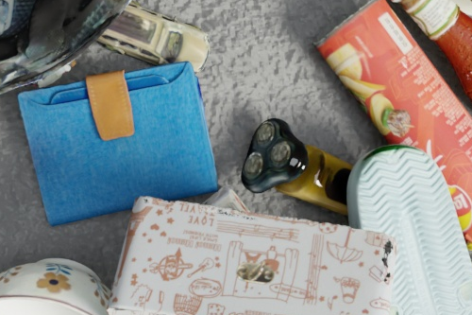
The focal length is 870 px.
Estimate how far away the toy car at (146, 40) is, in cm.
66.8
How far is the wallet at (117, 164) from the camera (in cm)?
65.7
